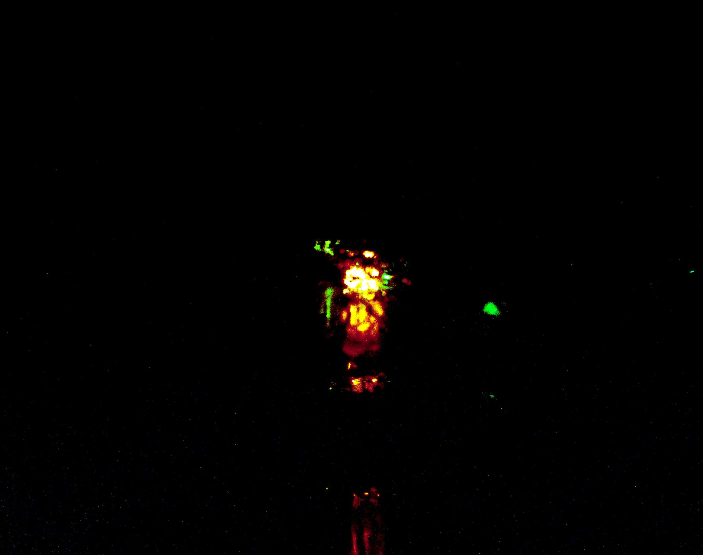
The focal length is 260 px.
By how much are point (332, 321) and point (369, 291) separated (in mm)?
8868

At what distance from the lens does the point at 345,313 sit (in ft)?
35.8

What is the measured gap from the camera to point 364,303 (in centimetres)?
1771

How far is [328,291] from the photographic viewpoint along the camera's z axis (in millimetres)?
49366

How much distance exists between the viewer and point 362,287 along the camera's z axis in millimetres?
17637

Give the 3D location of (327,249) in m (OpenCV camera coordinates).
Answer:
(-5.49, -4.86, 49.47)

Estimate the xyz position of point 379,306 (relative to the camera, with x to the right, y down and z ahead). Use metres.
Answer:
(1.16, 1.53, 13.54)

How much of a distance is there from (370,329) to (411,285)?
21.5 meters

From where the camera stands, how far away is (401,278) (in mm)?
46262

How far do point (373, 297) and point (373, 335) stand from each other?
1086 centimetres

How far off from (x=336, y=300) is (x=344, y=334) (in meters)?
9.22

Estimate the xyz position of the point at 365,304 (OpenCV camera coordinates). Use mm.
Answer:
(580, 1881, 17679)

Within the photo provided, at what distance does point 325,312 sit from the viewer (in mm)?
10887

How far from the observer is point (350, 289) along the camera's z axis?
1757 cm

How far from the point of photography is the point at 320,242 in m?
44.9

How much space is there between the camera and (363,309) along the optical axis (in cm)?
1760
